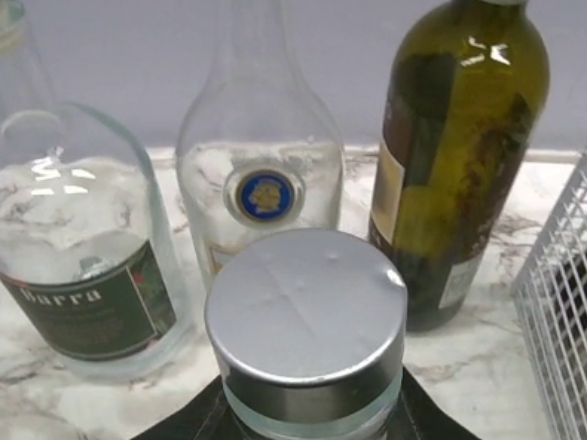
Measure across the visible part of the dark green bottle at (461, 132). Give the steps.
Actual size: about 7.0 cm
Endpoints: (383, 118), (528, 144)
Apparent size = sqrt((528 - 383)^2 + (144 - 118)^2) = 147 px
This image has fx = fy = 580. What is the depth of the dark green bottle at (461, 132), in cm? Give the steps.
Depth = focal length * actual size / apparent size = 580 * 7.0 / 147 = 27.6 cm
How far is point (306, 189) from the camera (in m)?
0.285
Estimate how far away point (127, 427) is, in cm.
35.5
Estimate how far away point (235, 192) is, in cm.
27.6
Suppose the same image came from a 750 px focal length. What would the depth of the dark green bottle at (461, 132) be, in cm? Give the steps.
Depth = focal length * actual size / apparent size = 750 * 7.0 / 147 = 35.7 cm
